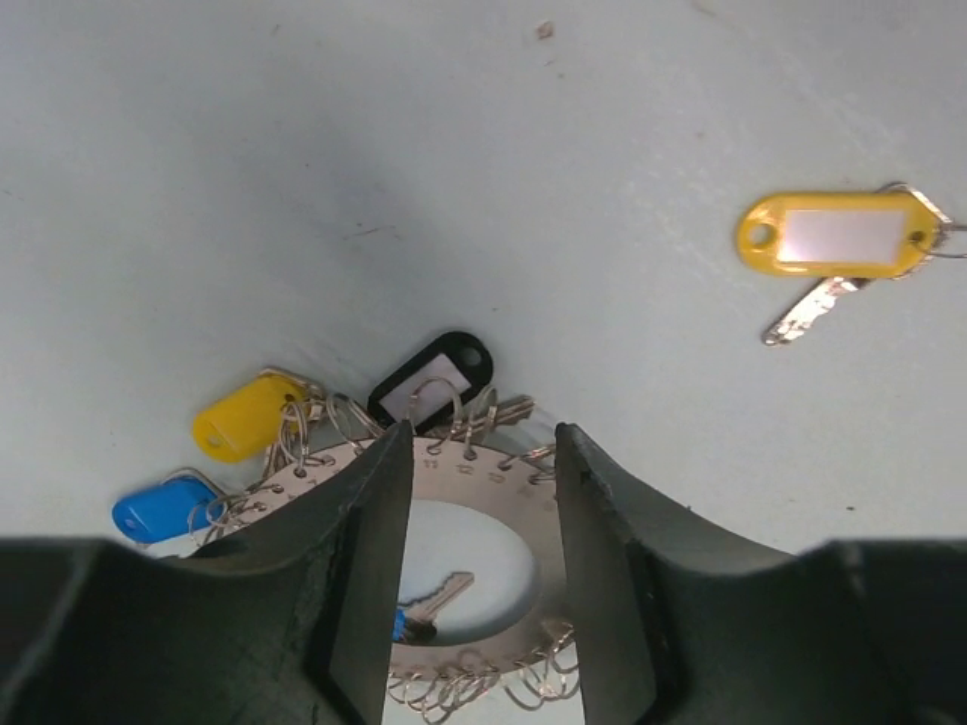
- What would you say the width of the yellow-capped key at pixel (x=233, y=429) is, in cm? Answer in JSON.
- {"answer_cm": 2.2}
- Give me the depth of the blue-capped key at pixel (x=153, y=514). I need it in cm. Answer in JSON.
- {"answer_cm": 22.5}
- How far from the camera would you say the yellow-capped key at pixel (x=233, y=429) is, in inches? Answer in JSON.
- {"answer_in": 8.0}
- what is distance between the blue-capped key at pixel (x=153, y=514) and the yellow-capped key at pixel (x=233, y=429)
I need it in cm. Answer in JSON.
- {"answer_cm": 5.7}
